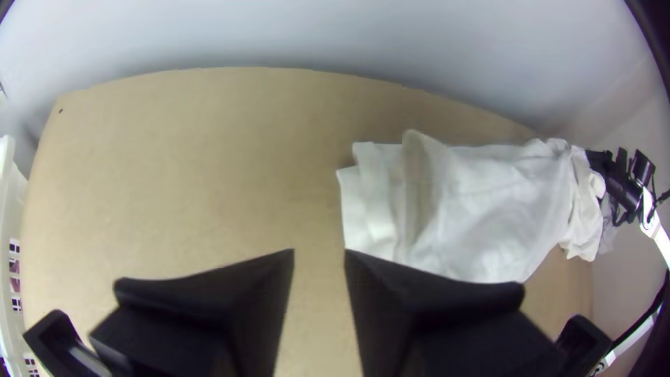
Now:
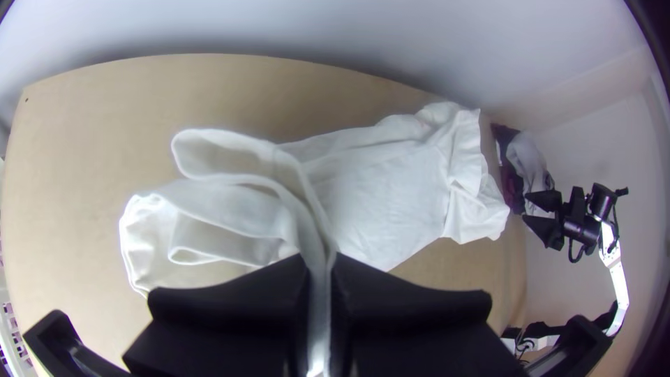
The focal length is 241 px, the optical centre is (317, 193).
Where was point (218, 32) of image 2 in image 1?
[300, 52]
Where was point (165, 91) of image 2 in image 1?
[263, 110]
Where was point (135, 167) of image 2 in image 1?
[230, 213]
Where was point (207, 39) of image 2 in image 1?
[287, 60]
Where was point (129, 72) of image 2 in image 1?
[206, 83]
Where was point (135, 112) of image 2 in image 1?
[223, 135]
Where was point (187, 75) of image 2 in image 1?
[289, 92]
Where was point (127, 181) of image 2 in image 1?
[218, 234]
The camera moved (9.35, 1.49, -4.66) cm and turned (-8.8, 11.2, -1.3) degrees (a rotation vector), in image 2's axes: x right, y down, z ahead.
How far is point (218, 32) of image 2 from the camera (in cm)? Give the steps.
Same point in image 1: (300, 52)
Lens distortion: too large to triangulate
Depth ≈ 32.7 cm
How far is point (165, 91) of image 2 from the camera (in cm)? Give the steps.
Same point in image 1: (263, 110)
Lens distortion: too large to triangulate
Depth ≈ 21.7 cm
